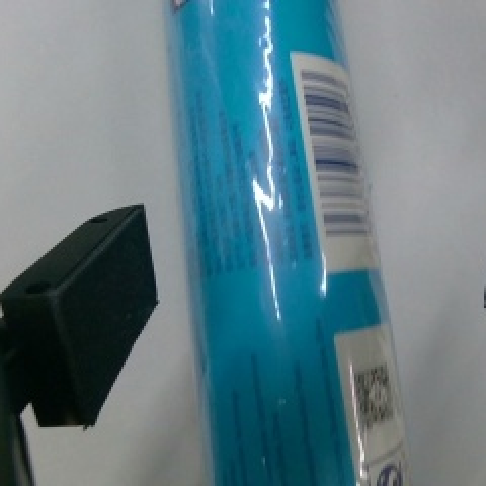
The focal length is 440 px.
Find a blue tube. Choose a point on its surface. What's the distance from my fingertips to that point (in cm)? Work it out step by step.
Where the fingertips would meet: at (311, 224), depth: about 10.8 cm
Blue tube: at (278, 244), depth: about 11.0 cm
Ahead = object depth - fingertip depth = 11.0 - 10.8 = 0.2 cm
Right of the fingertips: about -0.8 cm
Down from the fingertips: about 0.5 cm
Total distance = sqrt(ahead^2 + right^2 + down^2) = sqrt(0.2^2 + (-0.8)^2 + 0.5^2) = 1.0 cm
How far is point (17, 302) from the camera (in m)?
0.067
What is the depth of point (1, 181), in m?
0.168
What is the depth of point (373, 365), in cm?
11.2
